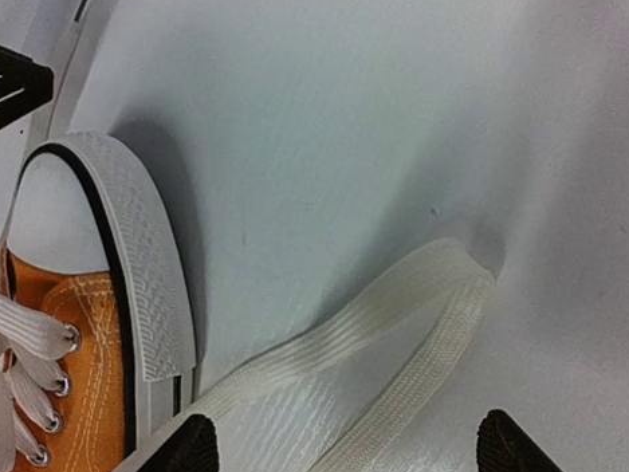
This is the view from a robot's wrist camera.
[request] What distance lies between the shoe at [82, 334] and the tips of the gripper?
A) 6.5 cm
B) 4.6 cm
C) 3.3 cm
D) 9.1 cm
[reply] D
